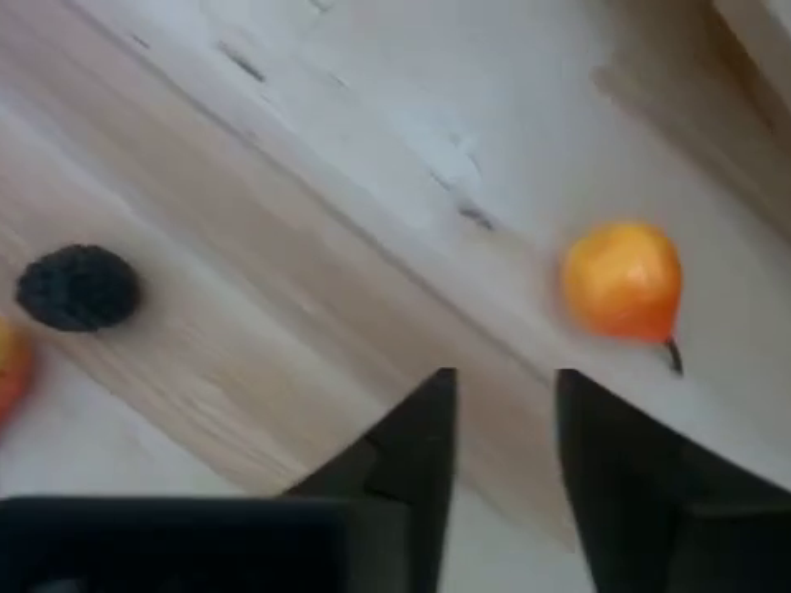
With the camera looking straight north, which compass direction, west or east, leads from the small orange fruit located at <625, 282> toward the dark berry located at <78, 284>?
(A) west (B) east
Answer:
(A) west
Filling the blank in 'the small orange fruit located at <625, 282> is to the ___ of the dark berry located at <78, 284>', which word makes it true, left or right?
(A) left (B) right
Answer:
(B) right
